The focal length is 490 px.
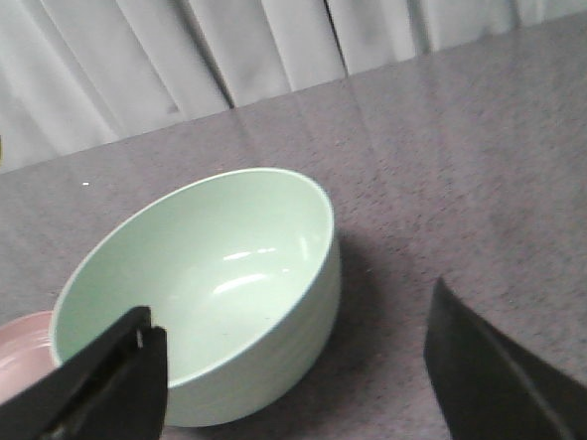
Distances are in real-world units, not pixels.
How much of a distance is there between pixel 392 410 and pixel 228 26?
1.967ft

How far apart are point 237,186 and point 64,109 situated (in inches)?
23.57

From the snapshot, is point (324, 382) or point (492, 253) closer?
point (324, 382)

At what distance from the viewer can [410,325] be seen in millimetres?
341

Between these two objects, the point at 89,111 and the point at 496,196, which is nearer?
the point at 496,196

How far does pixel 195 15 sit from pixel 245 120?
171mm

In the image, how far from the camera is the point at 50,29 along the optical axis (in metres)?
0.744

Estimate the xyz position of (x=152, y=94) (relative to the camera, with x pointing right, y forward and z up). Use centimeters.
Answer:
(-23.3, 79.8, 20.6)

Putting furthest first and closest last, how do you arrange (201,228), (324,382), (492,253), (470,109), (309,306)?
(470,109)
(201,228)
(492,253)
(324,382)
(309,306)

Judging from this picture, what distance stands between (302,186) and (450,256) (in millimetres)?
128

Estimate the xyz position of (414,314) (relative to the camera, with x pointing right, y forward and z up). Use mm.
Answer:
(85, 347, -66)

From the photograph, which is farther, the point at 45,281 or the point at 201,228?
the point at 45,281

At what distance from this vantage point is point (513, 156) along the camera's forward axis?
44.6 centimetres

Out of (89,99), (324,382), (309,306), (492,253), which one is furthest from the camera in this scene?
(89,99)

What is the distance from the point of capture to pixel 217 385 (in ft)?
0.819

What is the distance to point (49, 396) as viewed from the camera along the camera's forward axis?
0.077 meters

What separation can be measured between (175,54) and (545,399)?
0.760 m

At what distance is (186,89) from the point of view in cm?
78.2

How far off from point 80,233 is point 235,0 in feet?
1.282

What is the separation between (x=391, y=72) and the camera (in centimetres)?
69.3

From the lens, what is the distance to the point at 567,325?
0.303 metres

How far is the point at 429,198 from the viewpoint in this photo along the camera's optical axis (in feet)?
1.448

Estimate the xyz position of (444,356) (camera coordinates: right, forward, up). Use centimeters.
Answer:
(3.1, 10.4, -2.8)
